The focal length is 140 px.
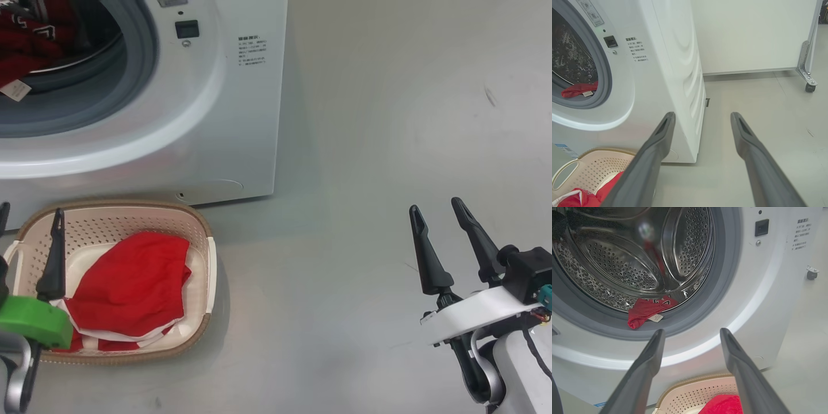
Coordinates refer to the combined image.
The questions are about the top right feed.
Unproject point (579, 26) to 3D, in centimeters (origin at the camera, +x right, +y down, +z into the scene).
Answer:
(-21.1, -14.6, 27.5)

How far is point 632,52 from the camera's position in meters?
0.27

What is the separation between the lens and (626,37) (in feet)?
0.85

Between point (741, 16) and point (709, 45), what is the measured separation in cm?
21.1

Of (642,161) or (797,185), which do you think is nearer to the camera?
(642,161)

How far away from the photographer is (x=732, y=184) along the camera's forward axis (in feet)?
1.41

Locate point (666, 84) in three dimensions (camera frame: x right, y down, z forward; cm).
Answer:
(-5.1, -4.1, 30.5)

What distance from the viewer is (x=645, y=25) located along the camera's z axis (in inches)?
9.65

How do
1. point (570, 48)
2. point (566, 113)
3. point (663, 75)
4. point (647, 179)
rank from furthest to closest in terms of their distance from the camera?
point (570, 48), point (566, 113), point (663, 75), point (647, 179)

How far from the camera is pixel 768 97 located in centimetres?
74.1

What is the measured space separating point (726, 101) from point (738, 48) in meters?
0.30

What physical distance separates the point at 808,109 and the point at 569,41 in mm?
1109

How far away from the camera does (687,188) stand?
451 mm

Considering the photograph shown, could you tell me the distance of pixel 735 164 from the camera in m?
0.48

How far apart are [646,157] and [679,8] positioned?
463 mm

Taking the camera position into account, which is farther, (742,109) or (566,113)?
(742,109)

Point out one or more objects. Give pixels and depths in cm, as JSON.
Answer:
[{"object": "grey seal", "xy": [604, 83], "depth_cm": 34.5}, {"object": "white partition", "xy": [749, 35], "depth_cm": 75.0}, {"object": "basket", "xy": [593, 166], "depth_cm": 49.8}]

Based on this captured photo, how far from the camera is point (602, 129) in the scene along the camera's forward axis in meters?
0.43
